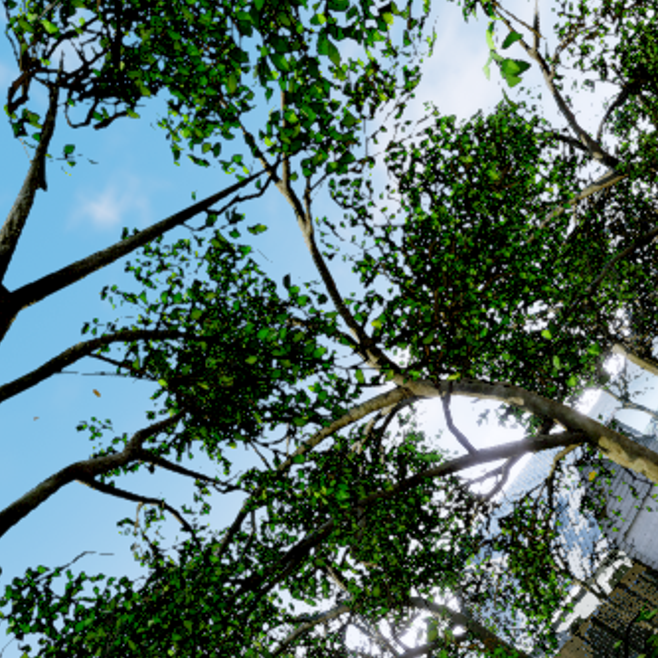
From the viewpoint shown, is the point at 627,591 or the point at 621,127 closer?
the point at 627,591

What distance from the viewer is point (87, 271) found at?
5.17 metres

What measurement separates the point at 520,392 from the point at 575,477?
734 inches

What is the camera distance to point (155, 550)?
30.0 ft

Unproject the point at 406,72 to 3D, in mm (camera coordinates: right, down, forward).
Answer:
(1369, -4232, 11635)

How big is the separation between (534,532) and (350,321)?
590 cm

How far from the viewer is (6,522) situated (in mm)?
6265

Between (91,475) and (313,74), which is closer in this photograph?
(313,74)

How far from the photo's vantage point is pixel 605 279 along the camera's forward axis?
19442 mm

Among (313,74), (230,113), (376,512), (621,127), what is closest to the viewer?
(313,74)

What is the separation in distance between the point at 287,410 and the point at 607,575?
25.9 metres

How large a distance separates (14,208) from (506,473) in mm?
9534

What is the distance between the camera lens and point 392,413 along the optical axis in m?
13.6

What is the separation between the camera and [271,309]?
42.6ft

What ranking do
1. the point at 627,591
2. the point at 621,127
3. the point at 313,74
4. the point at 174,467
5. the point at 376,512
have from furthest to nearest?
the point at 621,127, the point at 627,591, the point at 376,512, the point at 174,467, the point at 313,74

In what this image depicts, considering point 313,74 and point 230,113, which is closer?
point 313,74

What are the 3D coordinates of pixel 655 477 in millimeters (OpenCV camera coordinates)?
(5573, 2564, 10179)

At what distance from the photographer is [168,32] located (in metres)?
6.38

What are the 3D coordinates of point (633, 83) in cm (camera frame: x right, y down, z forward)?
(912, -705, 1976)

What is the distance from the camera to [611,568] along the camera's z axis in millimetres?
25818

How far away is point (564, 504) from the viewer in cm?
2868

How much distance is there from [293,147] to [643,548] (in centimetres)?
2647

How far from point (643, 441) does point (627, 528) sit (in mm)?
13242
